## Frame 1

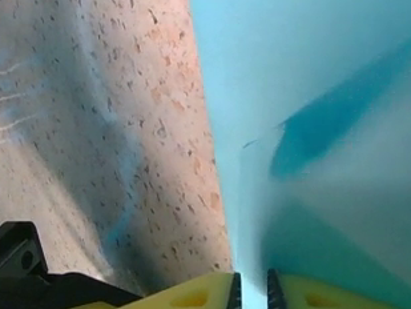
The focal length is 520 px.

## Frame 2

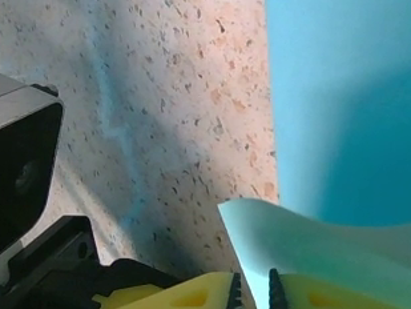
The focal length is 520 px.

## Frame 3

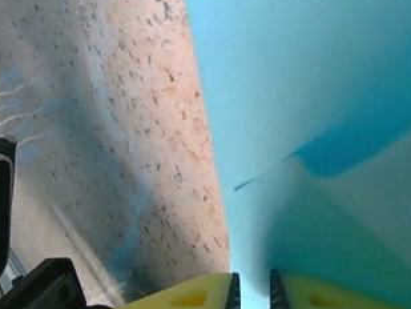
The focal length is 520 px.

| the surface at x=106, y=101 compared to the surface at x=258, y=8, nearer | the surface at x=258, y=8 |
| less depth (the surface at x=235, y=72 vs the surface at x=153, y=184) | the surface at x=235, y=72 |
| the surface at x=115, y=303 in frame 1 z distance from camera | 153 mm |
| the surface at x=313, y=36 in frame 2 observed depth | 94 mm |
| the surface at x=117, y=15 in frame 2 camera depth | 159 mm |
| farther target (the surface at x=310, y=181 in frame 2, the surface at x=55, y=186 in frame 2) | the surface at x=55, y=186 in frame 2 |
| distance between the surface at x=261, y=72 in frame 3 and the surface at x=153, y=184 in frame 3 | 74 mm |
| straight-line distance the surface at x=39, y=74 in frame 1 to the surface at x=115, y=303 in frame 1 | 85 mm |
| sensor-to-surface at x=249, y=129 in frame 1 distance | 90 mm |
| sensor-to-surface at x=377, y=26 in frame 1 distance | 59 mm |
